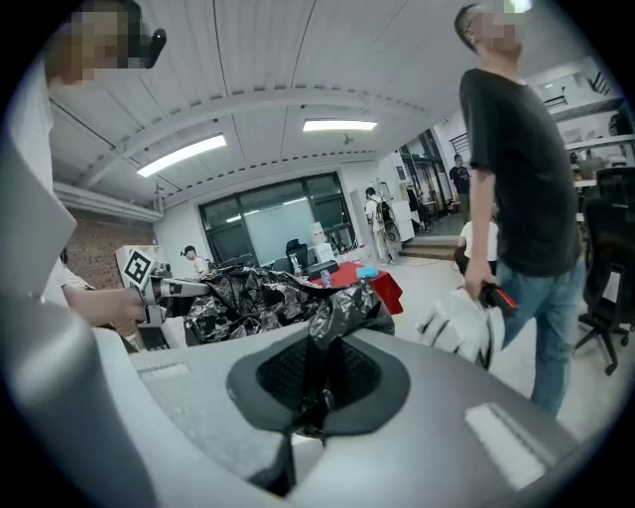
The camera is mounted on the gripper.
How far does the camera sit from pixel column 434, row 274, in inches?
81.2
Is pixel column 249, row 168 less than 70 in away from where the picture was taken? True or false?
False
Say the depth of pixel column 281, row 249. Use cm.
349.7
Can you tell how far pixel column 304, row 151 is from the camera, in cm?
286.6
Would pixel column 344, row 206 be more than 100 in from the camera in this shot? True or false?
True
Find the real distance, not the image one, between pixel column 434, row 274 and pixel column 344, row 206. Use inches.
105.5
